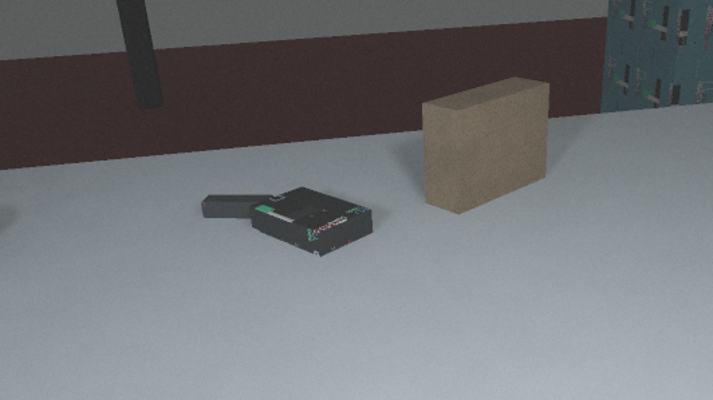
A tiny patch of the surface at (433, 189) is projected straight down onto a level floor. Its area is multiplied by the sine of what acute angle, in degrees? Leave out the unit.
0

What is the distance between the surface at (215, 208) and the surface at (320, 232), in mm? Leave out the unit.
135

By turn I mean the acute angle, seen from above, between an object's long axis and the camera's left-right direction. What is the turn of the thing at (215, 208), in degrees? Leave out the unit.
11

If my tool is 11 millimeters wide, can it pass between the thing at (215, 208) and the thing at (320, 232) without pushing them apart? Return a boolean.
False

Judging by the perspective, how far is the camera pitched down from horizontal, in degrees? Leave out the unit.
21

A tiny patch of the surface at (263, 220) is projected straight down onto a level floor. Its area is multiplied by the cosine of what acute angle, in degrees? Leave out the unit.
89

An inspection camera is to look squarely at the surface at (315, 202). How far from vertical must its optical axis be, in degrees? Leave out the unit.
0

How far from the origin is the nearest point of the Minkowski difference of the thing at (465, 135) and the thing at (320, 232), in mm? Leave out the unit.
76

